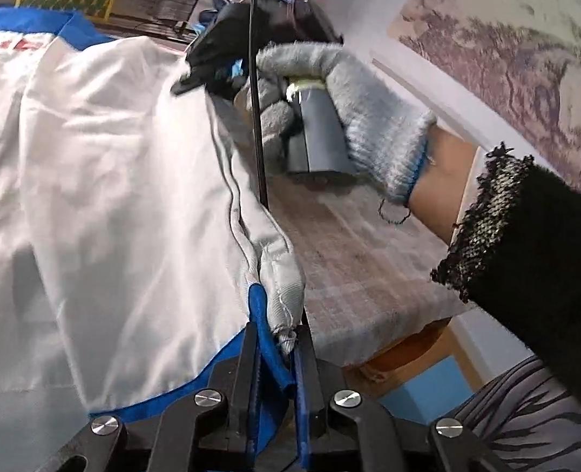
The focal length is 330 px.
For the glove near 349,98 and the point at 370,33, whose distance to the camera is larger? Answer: The point at 370,33 is further away.
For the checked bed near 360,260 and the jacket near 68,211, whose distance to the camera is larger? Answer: The checked bed is further away.
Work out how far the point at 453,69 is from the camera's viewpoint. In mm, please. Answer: It's roughly 972 millimeters from the lens.
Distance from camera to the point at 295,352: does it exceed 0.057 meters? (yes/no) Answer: yes
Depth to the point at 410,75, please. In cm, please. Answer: 111.8 centimeters, roughly.
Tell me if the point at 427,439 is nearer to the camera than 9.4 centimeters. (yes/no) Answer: yes
